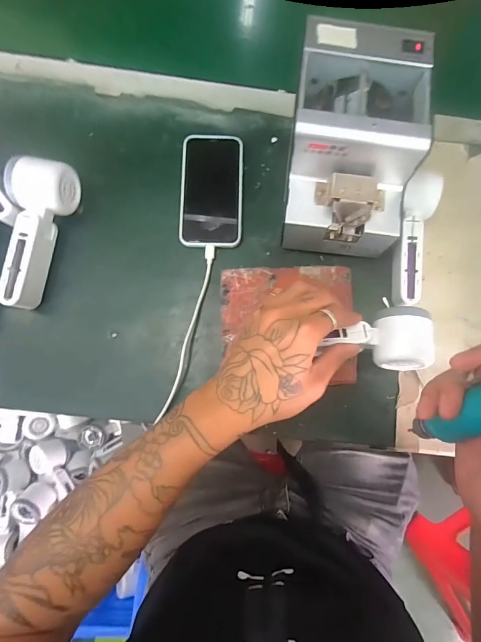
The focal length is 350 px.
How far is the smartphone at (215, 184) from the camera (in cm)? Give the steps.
Edges: (213, 135), (209, 246)
Real span across the view ≈ 13.8 cm
Apparent span = √((213 − 209)² + (246 − 135)²) = 111 px
Depth = focal length × real span / apparent span = 350 × 13.8 / 111 = 43.5 cm
